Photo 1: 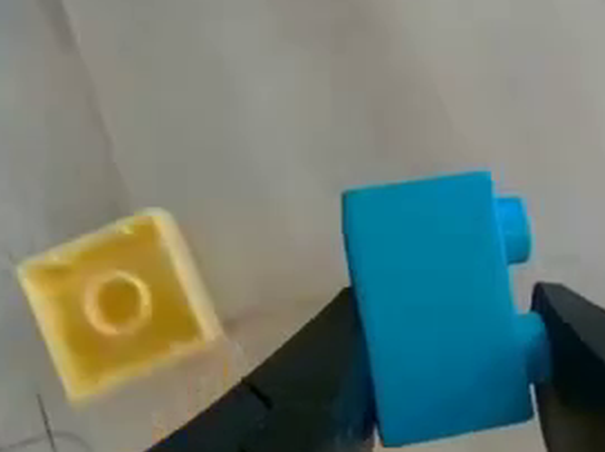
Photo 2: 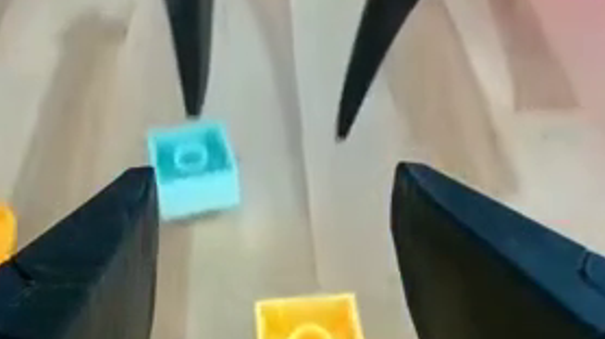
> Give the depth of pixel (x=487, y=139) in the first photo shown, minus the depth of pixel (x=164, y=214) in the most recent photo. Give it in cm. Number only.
-9.2
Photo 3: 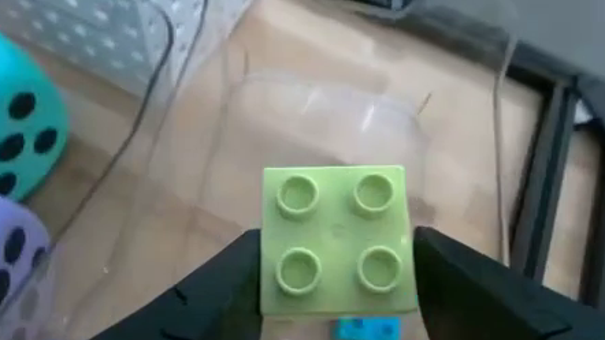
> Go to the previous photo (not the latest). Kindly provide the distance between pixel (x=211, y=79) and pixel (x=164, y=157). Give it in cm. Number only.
7.7
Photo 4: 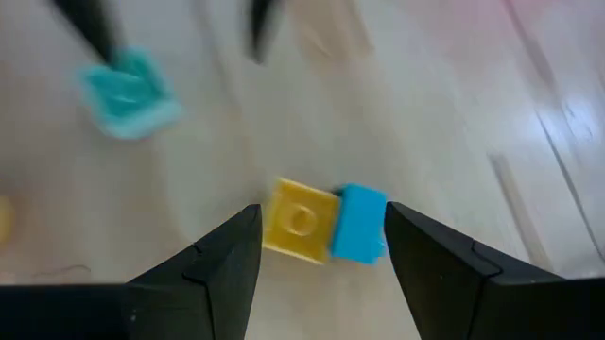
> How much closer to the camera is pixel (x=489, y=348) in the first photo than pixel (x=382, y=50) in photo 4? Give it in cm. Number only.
9.4
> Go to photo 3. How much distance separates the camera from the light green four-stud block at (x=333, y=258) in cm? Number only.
9.3
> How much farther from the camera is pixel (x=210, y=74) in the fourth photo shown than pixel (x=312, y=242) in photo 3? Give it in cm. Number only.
7.3
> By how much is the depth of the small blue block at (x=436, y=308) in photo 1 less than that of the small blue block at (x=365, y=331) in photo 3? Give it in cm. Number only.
14.8
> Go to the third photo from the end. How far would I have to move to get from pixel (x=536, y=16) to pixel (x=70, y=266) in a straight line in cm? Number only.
36.4
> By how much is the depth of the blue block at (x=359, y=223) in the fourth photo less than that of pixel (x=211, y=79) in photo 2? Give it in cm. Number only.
21.7
